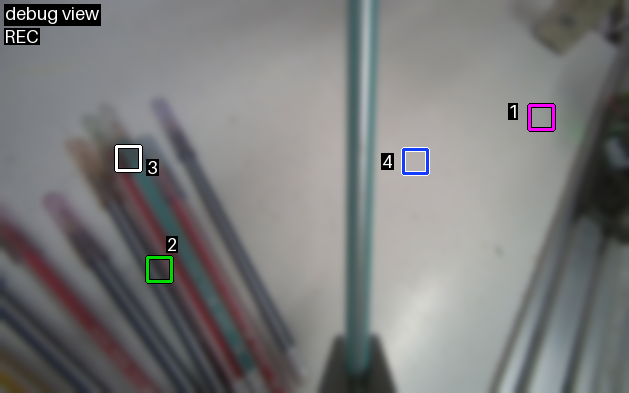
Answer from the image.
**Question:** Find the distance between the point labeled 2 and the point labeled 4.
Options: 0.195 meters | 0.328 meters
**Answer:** 0.195 meters

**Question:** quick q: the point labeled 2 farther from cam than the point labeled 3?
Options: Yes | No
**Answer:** No

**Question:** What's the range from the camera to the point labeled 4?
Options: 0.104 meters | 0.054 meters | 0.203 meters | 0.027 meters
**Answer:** 0.203 meters

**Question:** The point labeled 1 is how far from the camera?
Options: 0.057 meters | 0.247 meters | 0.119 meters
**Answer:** 0.247 meters

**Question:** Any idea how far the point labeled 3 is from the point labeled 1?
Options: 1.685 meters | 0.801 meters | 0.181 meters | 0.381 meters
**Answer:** 0.381 meters

